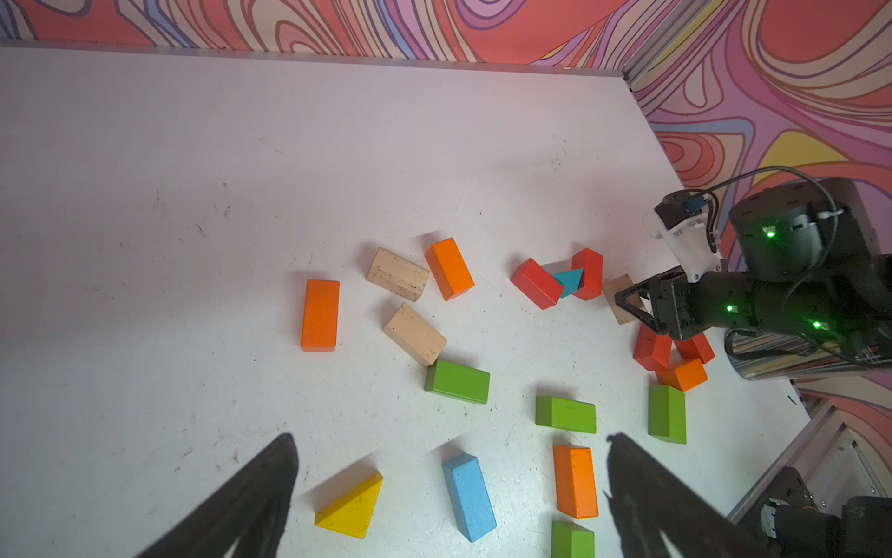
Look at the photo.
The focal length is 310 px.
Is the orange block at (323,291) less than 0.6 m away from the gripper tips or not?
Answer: Yes.
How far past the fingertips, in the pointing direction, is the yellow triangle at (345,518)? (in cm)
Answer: 7.8 cm.
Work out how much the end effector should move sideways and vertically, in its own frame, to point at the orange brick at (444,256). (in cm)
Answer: 0.4 cm left, 5.7 cm down.
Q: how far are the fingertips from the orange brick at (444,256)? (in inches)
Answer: 10.7 in.
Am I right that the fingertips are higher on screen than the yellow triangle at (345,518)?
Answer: Yes.
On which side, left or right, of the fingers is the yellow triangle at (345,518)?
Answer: Left.
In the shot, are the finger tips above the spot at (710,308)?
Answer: No.
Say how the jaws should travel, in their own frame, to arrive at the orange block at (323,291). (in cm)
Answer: 11.7 cm left, 5.9 cm down, 19.4 cm forward.
